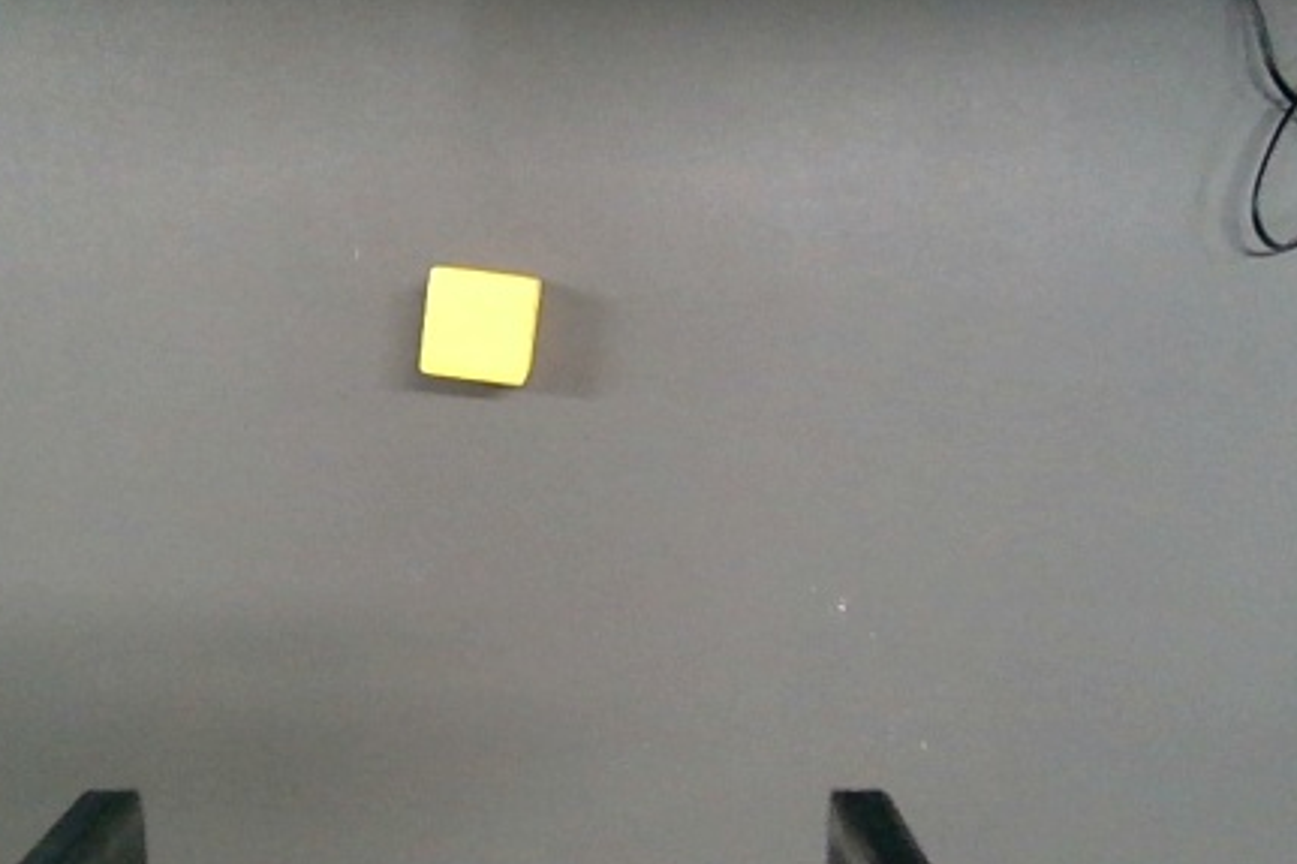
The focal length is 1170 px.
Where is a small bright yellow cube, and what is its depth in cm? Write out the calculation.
Location: (482, 311)
Edges: (472, 381), (486, 271)
Size in pixels = √((486 − 472)² + (381 − 271)²) = 111 px
True size ≈ 5.2 cm
Depth = focal length × true size ÷ size in pixels = 1170 × 5.2 ÷ 111 = 54.8 cm
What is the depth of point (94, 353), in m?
0.601
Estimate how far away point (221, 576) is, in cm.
61.1
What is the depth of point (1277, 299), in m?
0.575
